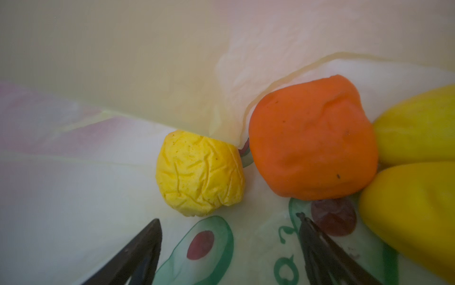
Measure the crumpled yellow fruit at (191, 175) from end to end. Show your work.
Real size: about 6.8 cm
Edge pixels: (156, 165), (244, 190)
Size in pixels = sqrt((244 - 156)^2 + (190 - 165)^2) = 91 px
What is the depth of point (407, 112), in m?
0.09
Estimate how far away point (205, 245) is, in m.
0.13
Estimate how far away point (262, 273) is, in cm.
10.6
